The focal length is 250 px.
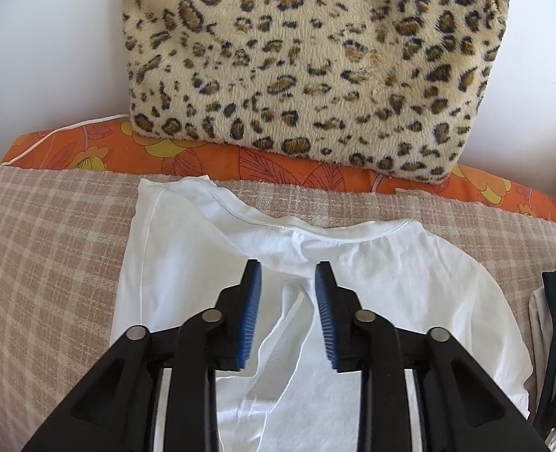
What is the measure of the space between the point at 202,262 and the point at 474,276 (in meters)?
0.232

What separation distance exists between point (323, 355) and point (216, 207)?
0.133 metres

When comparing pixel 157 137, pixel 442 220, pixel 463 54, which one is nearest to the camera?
pixel 463 54

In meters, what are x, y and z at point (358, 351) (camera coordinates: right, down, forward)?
(0.025, 0.040, 0.069)

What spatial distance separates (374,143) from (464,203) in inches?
5.22

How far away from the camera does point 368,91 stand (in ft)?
0.595

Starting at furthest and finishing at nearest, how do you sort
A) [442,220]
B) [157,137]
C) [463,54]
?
[157,137], [442,220], [463,54]

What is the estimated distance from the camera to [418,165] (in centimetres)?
21.4

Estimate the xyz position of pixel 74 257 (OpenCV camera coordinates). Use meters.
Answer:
(-0.180, 0.032, 0.167)

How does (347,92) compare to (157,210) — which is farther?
(347,92)

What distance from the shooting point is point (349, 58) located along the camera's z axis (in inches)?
6.49

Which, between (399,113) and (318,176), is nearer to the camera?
(399,113)

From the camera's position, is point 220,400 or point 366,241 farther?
point 366,241

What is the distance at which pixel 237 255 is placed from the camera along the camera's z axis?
173 millimetres

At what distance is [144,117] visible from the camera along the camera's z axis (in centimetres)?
21.8

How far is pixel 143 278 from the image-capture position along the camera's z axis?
150 millimetres

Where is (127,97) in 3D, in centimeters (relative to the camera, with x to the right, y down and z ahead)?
(-20.0, -16.3, 25.4)

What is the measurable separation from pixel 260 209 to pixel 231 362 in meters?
0.148

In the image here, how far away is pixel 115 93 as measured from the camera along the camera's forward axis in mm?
253

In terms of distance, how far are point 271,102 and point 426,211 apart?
179 millimetres

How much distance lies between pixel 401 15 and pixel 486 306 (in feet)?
0.873

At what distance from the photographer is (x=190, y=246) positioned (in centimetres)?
16.1

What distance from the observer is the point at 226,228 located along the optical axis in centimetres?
18.5
